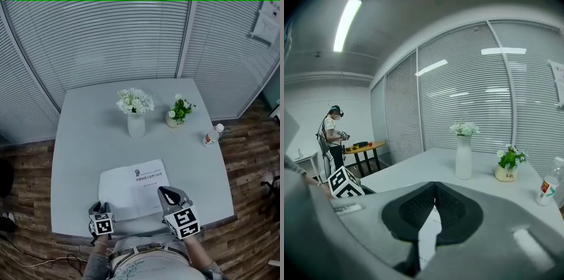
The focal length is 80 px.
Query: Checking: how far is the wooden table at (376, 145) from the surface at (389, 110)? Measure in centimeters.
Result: About 80 centimeters
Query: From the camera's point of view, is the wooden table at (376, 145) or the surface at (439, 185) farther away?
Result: The wooden table at (376, 145)
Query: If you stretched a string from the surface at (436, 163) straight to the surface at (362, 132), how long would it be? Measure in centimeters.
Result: About 285 centimeters
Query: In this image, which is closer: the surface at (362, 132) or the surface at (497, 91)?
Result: The surface at (497, 91)
